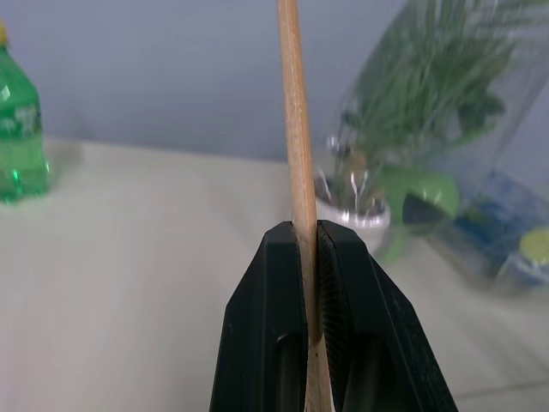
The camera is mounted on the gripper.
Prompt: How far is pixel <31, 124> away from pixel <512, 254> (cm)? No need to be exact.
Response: roughly 49 cm

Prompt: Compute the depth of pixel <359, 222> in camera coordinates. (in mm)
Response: roughly 326 mm

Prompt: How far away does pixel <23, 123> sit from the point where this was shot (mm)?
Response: roughly 311 mm

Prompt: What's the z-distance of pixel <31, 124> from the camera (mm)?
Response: roughly 316 mm

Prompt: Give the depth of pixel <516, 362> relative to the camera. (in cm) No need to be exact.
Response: roughly 30 cm

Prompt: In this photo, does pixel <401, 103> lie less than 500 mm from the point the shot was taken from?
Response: yes

